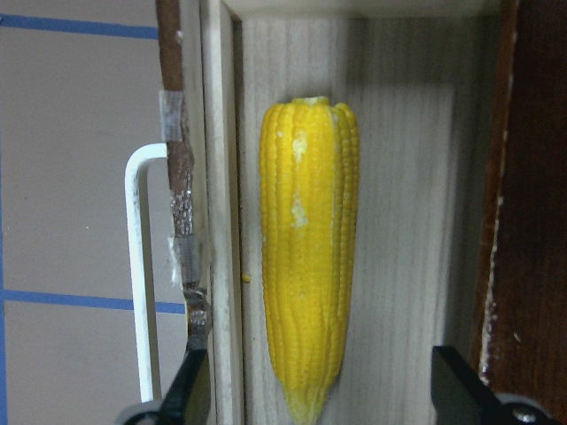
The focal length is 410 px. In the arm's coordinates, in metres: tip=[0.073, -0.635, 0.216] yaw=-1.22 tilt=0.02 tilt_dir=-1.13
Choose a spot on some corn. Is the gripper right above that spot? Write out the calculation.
Corn: pixel (310, 136)
Going straight down, the gripper lands at: (309, 318)
Offset right in the picture: about 0.001 m
Offset up in the picture: about 0.089 m
Picture right, in the arm's axes = (cos(yaw), sin(yaw)) = (cos(-1.22), sin(-1.22)) = (0.344, -0.939)
Picture up, in the arm's axes = (-sin(yaw), cos(yaw)) = (0.939, 0.344)
Move = offset right * picture right + offset up * picture up = 0.001 * (0.344, -0.939) + 0.089 * (0.939, 0.344) = (0.084, 0.030) m
Goal = tip + move = (0.073, -0.635) + (0.084, 0.030) = (0.157, -0.605) m
Distance to move = sqrt(0.084^2 + 0.030^2) = 0.089 m
Lined up (within 0.02 m)? 0.089 >= 0.02, so no
